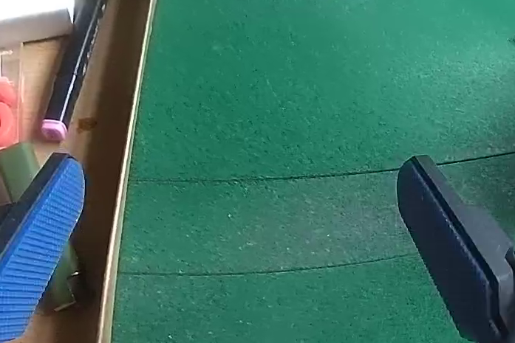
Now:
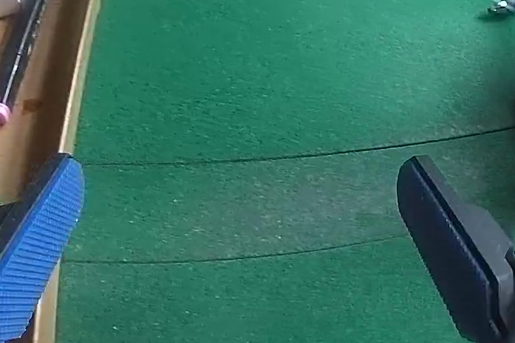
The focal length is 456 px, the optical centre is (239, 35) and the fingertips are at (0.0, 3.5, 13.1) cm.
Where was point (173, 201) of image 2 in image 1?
[227, 216]
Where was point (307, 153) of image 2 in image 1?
[354, 171]
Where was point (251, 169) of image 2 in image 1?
[302, 186]
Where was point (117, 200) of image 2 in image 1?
[174, 215]
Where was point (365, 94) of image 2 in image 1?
[407, 116]
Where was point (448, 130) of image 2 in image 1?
[485, 149]
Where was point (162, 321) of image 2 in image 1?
[217, 330]
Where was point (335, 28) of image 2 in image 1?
[377, 52]
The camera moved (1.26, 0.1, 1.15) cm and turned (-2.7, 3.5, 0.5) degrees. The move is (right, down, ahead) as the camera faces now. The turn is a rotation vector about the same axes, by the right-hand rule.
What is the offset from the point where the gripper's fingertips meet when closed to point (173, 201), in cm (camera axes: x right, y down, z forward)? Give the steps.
In image 1: (227, 216)
Lens distortion: too large to triangulate
Depth by eye ~ 19.5 cm
Right of the camera ~ -3.0 cm
Down from the camera ~ 7.5 cm
From the fingertips = (right, down, depth) - fingertips = (-3.0, 7.5, 19.5) - (0.0, 3.5, 13.1) = (-3.0, 4.0, 6.4) cm
Between the fingers? no
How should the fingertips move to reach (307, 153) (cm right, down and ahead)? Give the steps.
In image 1: (354, 171)
Lens distortion: too large to triangulate
Depth by eye ~ 21.7 cm
Right of the camera ~ 3.4 cm
Down from the camera ~ 5.8 cm
From the fingertips = (right, down, depth) - fingertips = (3.4, 5.8, 21.7) - (0.0, 3.5, 13.1) = (3.4, 2.3, 8.6) cm
Between the fingers? no
